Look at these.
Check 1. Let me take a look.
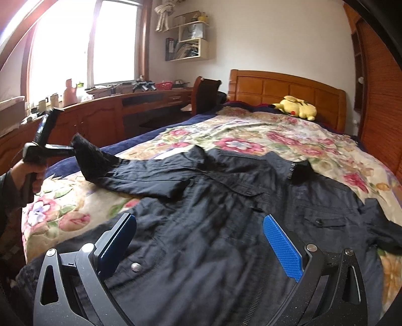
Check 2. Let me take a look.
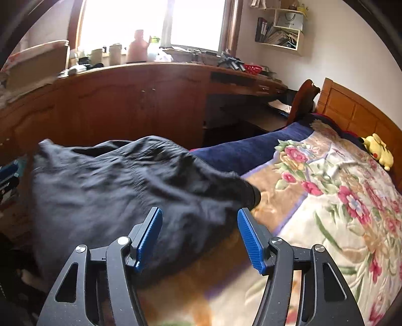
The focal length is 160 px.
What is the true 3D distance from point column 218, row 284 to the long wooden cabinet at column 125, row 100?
The distance is about 76.6 cm.
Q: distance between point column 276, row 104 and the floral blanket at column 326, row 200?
I get 116.2 cm.
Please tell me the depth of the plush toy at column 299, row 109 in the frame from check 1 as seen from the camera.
That's 117.3 cm.
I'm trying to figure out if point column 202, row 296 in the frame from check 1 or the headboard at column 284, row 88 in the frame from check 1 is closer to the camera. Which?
I'd say point column 202, row 296 in the frame from check 1.
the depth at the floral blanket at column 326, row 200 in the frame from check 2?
It's about 33.1 cm away.
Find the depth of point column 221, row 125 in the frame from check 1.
Depth: 92.7 cm.
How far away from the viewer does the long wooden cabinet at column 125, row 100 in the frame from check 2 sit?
The depth is 61.8 cm.
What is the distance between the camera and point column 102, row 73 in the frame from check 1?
It's 115.1 cm away.
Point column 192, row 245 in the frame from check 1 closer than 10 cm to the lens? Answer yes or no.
no
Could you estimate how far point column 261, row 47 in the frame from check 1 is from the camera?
Its depth is about 127.8 cm.
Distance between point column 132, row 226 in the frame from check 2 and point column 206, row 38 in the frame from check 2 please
It comes to 162.1 cm.
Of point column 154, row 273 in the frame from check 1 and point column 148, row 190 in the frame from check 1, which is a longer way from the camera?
Point column 148, row 190 in the frame from check 1 is the more distant one.
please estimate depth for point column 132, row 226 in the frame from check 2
Maybe 14.8 cm.
